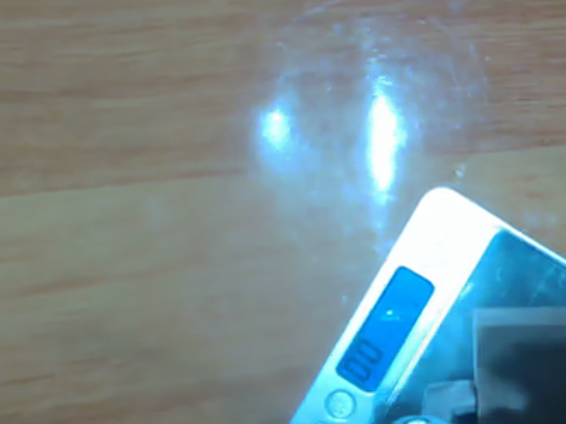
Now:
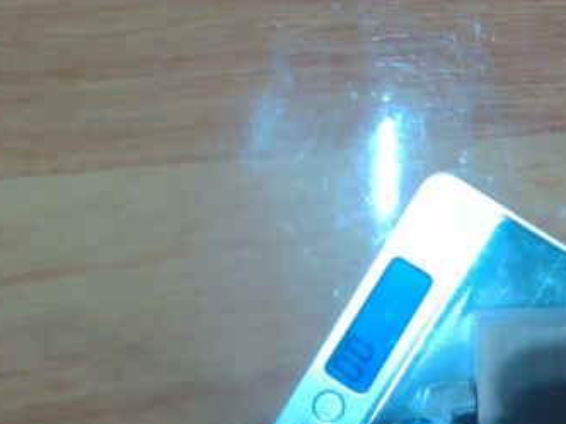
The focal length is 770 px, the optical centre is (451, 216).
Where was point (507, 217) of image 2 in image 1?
[502, 228]
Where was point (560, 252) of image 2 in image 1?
[551, 261]
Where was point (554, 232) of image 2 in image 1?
[545, 241]
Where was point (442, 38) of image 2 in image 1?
[438, 58]
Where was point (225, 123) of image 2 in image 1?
[235, 140]
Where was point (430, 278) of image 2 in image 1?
[432, 285]
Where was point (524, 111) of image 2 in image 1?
[516, 127]
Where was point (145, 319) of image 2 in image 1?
[164, 325]
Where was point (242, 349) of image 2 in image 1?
[256, 352]
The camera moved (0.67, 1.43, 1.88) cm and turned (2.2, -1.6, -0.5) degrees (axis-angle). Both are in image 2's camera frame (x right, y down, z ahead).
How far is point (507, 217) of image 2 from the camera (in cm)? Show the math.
Same point in image 1: (502, 228)
Lens distortion: small
With the camera's turn undone = (502, 228) rotated by (-2.2, 1.6, 0.5) degrees = (523, 258)
Parallax in y = 258 - 217 = 41 px
Pixels from centre = 258 - 216 = 42 px
Depth = (focal length * move down - pixels from centre * move ahead) / parallax = (770 * 1.43 - 42 * 1.88) / 41 = (1101.1 - 78.96) / 41 = 1022.14 / 41 = 24.9 cm
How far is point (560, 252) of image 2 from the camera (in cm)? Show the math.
Same point in image 1: (551, 261)
Lens distortion: small
With the camera's turn undone = (551, 261) rotated by (-2.2, 1.6, 0.5) degrees = (573, 292)
Parallax in y = 292 - 252 = 40 px
Pixels from centre = 292 - 216 = 76 px
Depth = (focal length * move down - pixels from centre * move ahead) / parallax = (770 * 1.43 - 76 * 1.88) / 40 = (1101.1 - 142.88) / 40 = 958.22 / 40 = 24.0 cm
